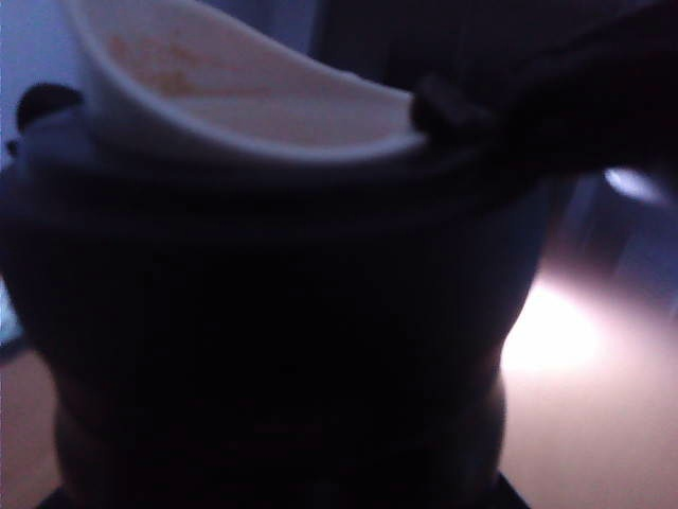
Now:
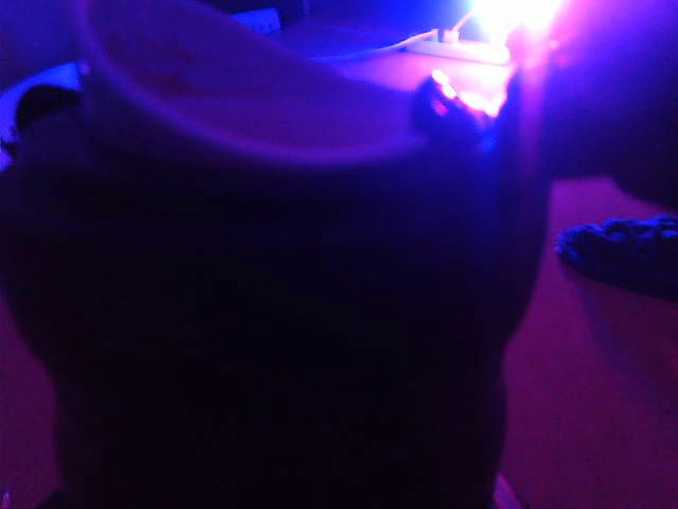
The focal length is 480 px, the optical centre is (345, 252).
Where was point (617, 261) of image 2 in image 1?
out of view
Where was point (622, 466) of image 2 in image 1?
out of view
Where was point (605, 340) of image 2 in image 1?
out of view
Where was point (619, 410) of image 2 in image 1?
out of view
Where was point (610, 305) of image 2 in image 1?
out of view
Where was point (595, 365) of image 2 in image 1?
out of view
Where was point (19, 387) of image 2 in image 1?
out of view
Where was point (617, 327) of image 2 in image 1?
out of view
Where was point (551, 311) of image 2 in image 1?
out of view
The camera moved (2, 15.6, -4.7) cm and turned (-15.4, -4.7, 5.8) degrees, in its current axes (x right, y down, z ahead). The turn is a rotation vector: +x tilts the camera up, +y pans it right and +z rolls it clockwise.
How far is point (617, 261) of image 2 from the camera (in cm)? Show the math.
Match in image 1: out of view, so can't triangulate
Depth ≈ 46.9 cm
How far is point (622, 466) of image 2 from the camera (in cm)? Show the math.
Match in image 1: out of view, so can't triangulate
Depth ≈ 29.5 cm
